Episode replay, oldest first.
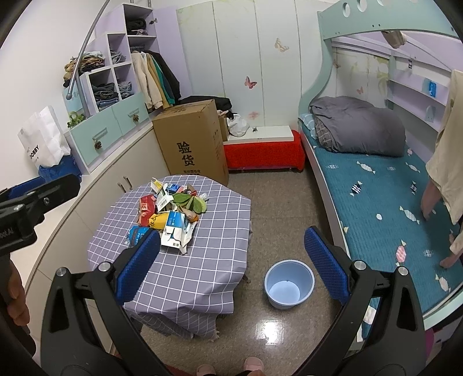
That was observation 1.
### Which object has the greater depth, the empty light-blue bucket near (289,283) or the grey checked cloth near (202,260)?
The empty light-blue bucket.

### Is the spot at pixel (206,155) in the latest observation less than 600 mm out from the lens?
Nope.

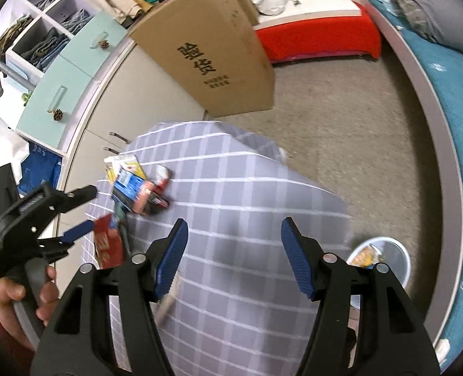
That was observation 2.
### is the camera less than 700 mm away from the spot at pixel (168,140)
Yep.

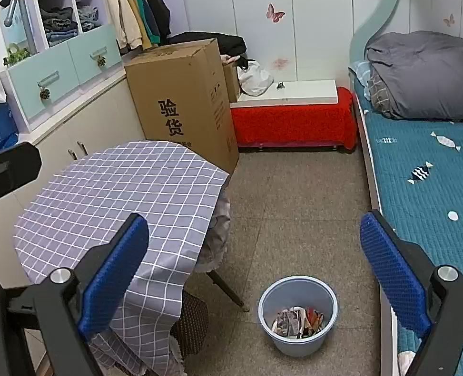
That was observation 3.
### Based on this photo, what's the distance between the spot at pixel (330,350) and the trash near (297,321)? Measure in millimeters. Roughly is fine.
194 mm.

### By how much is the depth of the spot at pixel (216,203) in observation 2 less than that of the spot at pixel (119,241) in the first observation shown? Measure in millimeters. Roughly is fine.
268 mm.

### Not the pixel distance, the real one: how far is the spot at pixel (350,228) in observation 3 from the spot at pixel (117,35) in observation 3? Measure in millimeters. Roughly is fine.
1649 mm.

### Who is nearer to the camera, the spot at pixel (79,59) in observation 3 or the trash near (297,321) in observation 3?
The trash near (297,321) in observation 3.

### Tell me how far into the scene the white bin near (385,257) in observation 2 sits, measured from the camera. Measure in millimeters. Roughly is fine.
556 mm.

